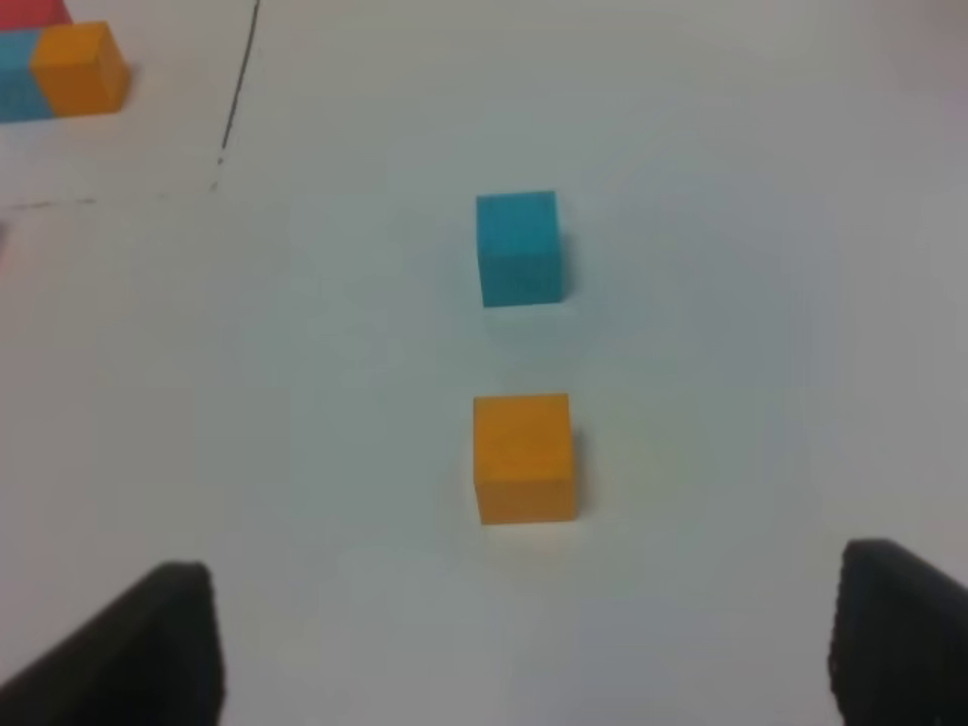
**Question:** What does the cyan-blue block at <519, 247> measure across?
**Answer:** 4.1 centimetres

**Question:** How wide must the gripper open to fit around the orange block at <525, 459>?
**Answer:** 4.0 centimetres

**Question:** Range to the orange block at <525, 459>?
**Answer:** 36.4 centimetres

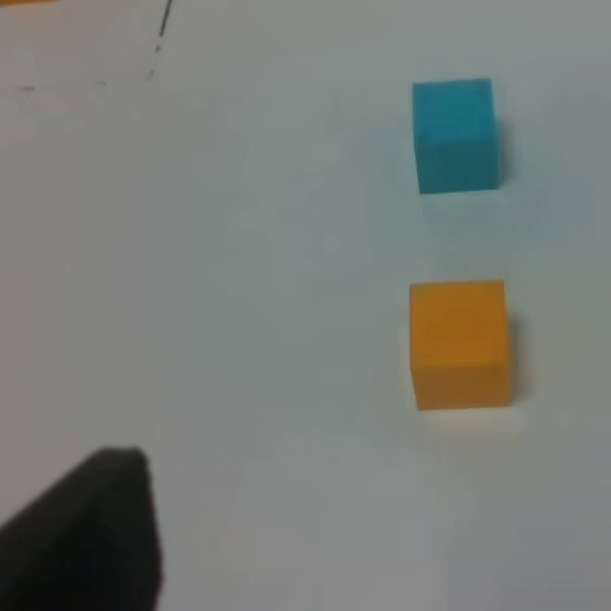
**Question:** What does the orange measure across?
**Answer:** 4.1 centimetres

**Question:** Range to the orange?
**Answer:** 36.4 centimetres

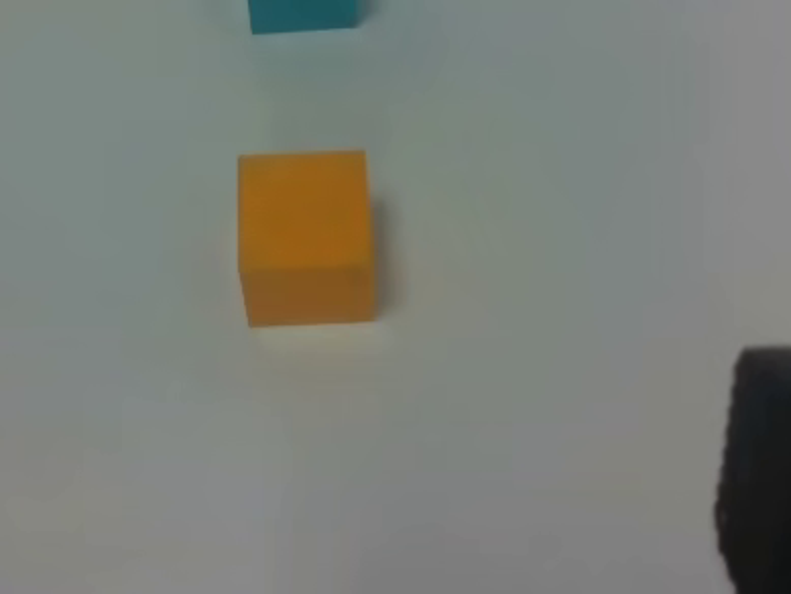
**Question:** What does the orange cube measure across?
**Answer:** 4.0 centimetres

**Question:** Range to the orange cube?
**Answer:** 36.4 centimetres

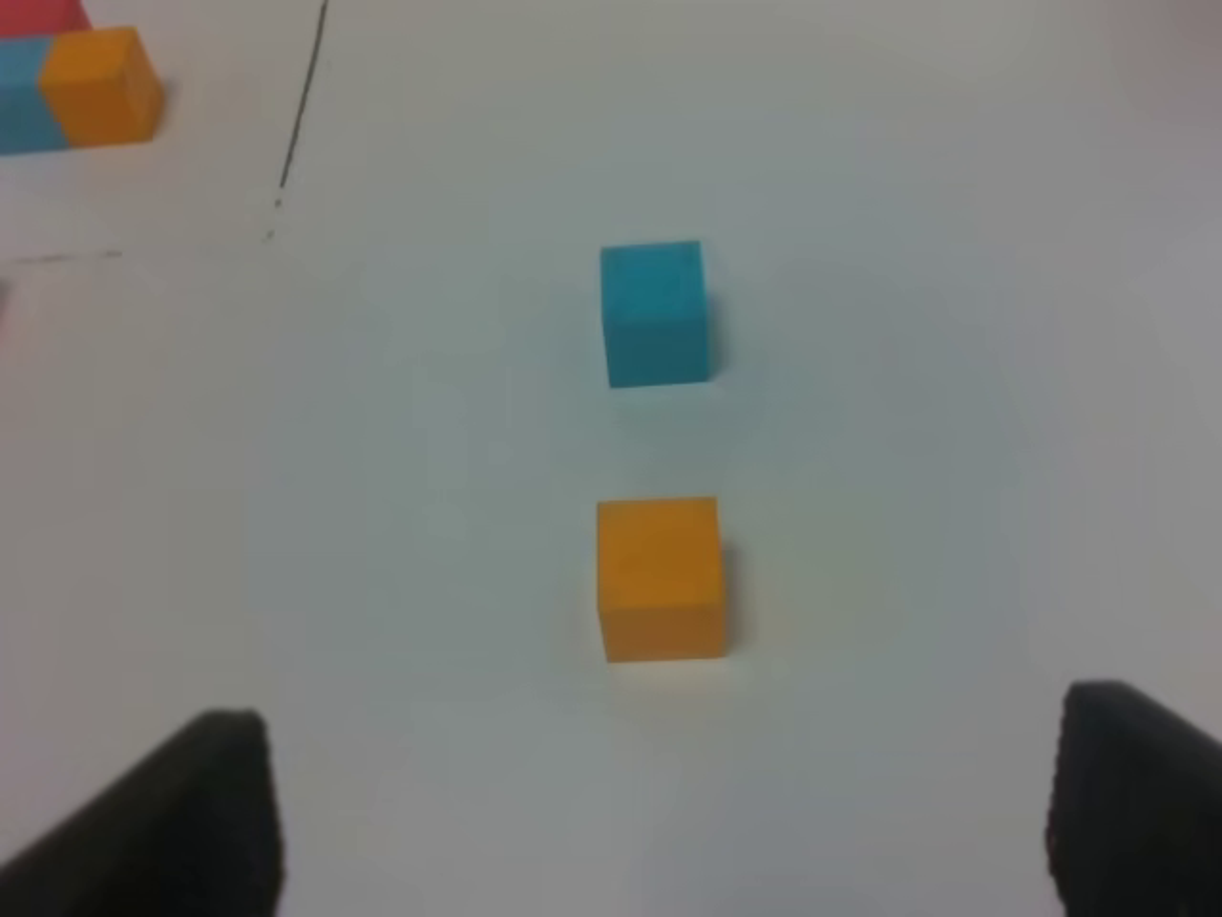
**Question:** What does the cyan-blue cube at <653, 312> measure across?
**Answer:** 4.2 centimetres

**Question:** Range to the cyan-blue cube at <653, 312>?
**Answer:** 43.3 centimetres

